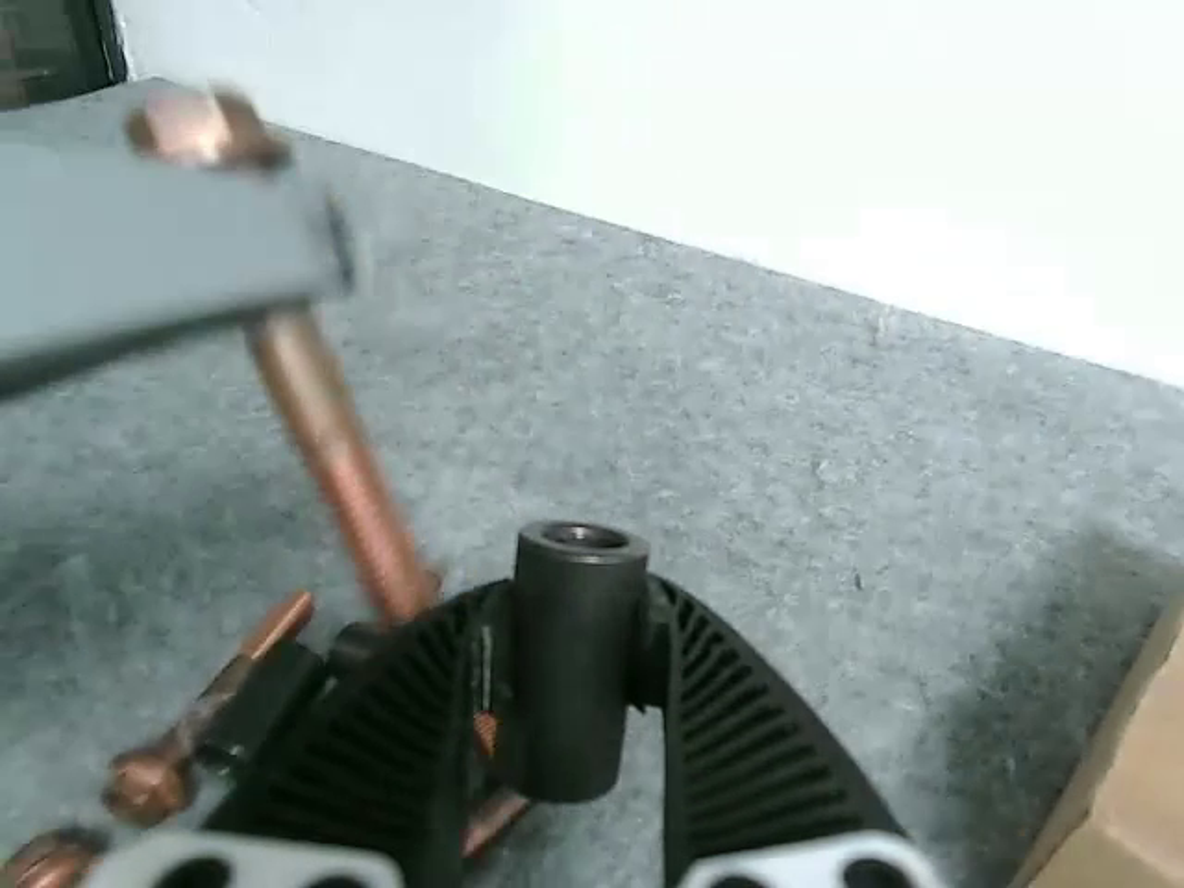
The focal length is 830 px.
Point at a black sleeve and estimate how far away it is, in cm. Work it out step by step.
Location: (578, 652)
Opposite edges: (558, 802), (588, 525)
Size in the image = sqrt((588 - 558)**2 + (802 - 525)**2) = 279 px
Real size ~ 4.0 cm
Depth = focal length * real size / size in the image = 830 * 4.0 / 279 = 11.9 cm
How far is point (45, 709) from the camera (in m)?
0.219
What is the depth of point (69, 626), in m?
0.241
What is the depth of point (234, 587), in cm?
25.6
